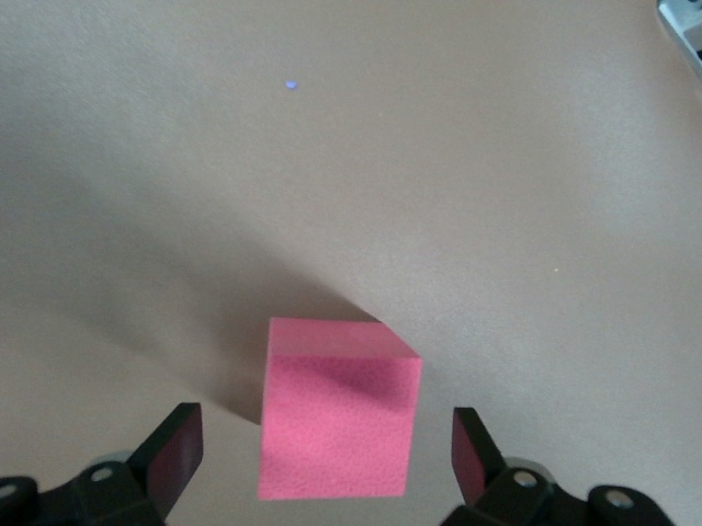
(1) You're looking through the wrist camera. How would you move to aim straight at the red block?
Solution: 0.4 cm right; 0.4 cm up
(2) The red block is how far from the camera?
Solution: Roughly 15.9 cm
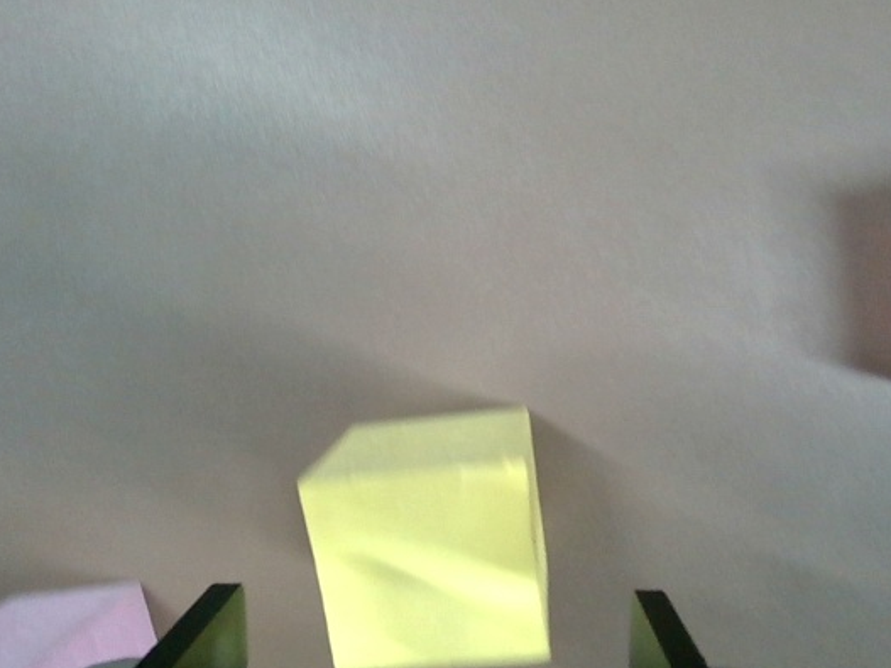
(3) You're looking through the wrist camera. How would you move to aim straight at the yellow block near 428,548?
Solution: 0.4 cm left; 1.3 cm up
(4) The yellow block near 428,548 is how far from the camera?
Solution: Roughly 18.0 cm
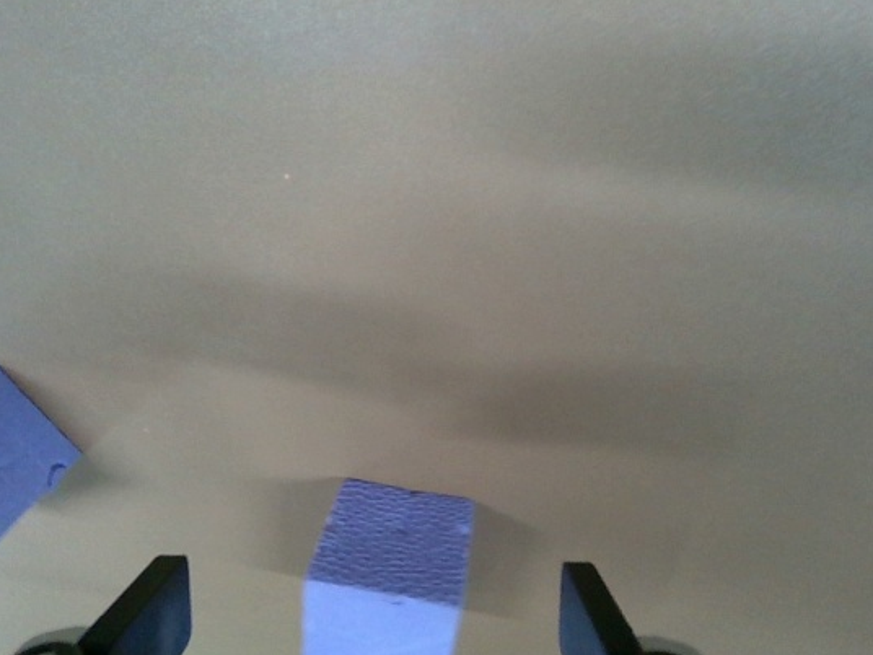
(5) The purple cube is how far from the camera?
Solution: Roughly 23.3 cm
